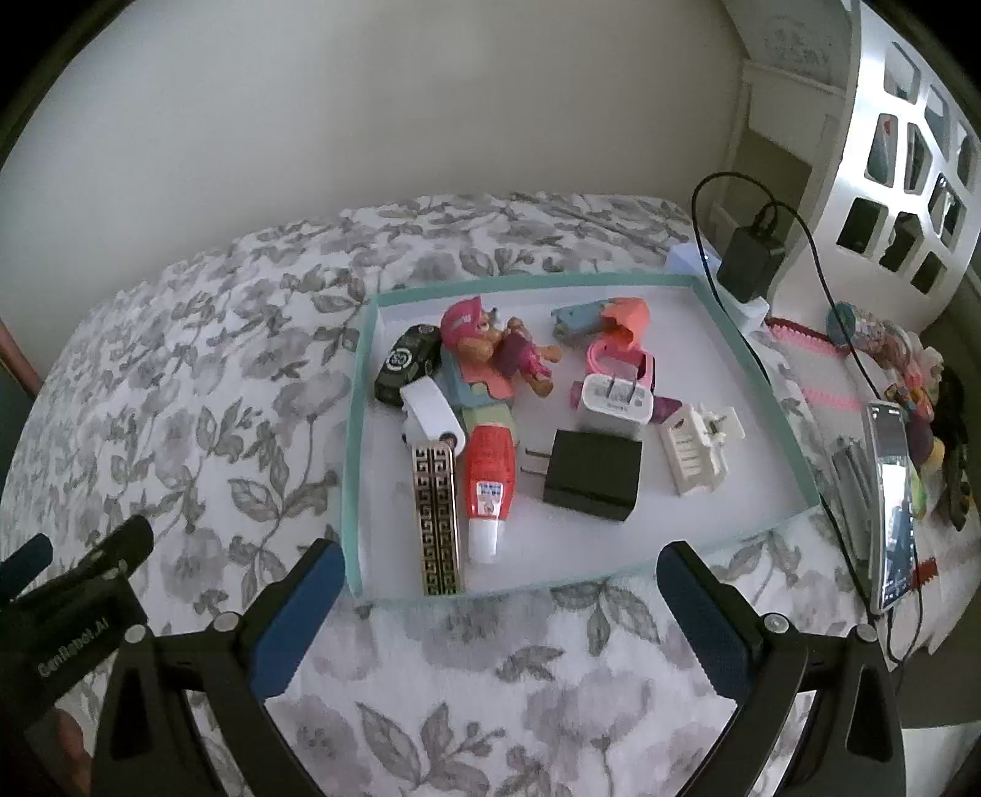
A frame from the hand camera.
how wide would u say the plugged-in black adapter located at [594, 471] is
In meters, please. 0.05
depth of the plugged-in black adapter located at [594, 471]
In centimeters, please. 20
